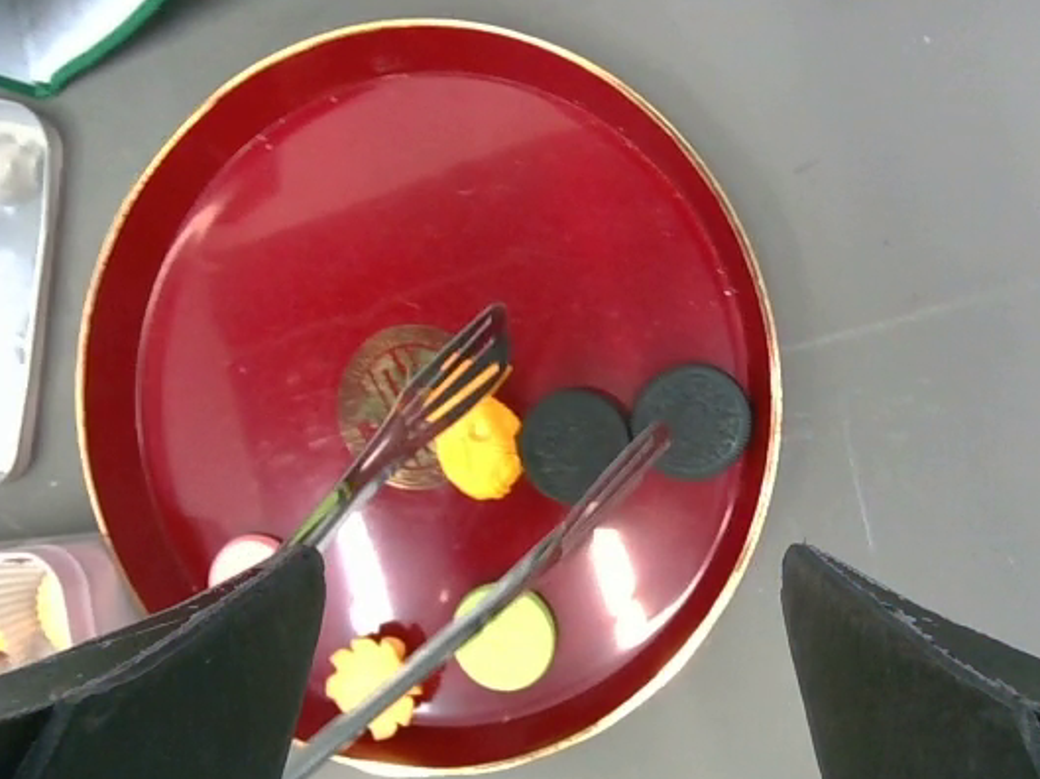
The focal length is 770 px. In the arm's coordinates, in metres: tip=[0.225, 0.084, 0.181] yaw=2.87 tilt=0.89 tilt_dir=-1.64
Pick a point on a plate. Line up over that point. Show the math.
Plate: pixel (398, 176)
Going straight down, the gripper lands at: (655, 504)
Gap right in the image ~ -0.108 m
Gap up in the image ~ 0.137 m
Image right, in the arm's axes = (cos(yaw), sin(yaw)) = (cos(2.87), sin(2.87)) = (-0.963, 0.268)
Image up, in the arm's axes = (-sin(yaw), cos(yaw)) = (-0.268, -0.963)
Move = gap right * image right + gap up * image up = -0.108 * (-0.963, 0.268) + 0.137 * (-0.268, -0.963) = (0.067, -0.161) m
New position = tip + move = (0.225, 0.084) + (0.067, -0.161) = (0.292, -0.077) m
Length of the move = sqrt(0.067**2 + (-0.161)**2) = 0.174 m
Lined up already (within 0.02 m)? 0.174 >= 0.02, so no
